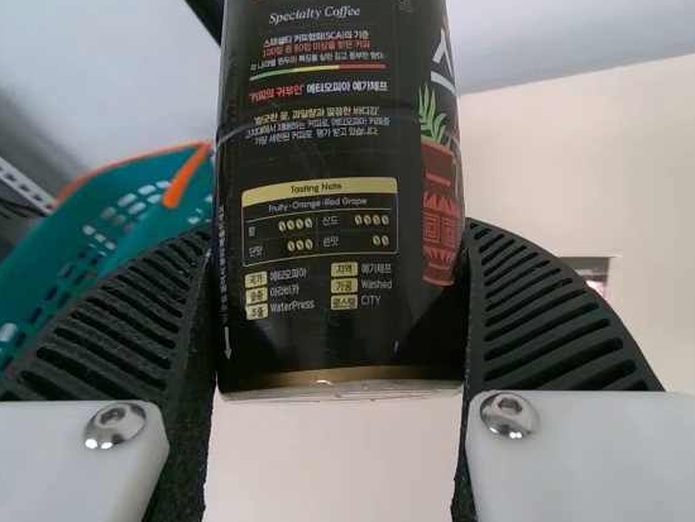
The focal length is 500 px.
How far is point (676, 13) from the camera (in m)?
0.417
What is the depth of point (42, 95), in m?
0.886
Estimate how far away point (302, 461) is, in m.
0.323
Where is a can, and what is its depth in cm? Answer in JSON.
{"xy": [339, 199], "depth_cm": 9.7}
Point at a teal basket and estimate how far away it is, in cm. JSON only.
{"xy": [137, 202], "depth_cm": 73.0}
